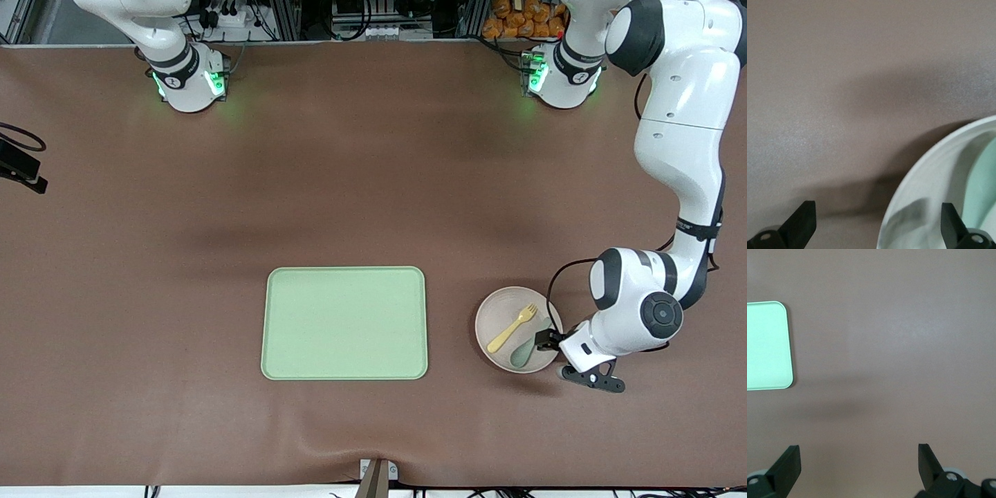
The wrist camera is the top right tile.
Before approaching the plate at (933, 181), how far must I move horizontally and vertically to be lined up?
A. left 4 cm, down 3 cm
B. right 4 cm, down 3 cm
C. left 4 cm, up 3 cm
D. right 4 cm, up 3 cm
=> D
